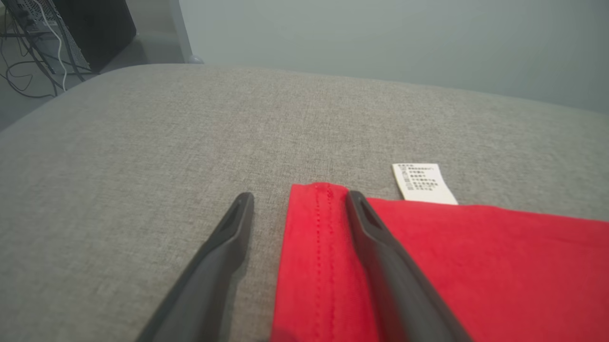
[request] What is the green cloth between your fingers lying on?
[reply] The cloth is red; it's on a grey surface.
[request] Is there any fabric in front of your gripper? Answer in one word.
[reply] Yes
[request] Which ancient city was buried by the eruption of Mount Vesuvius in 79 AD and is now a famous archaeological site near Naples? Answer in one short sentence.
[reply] The city was Pompeii.
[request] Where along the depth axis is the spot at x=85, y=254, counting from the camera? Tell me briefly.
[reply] 9.8 cm, roughly.
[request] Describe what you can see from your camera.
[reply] Two dark gripper fingers are over the edge of a red piece of fabric with a white printed tag, on a grey textured surface, with a pale wall and some cables behind.
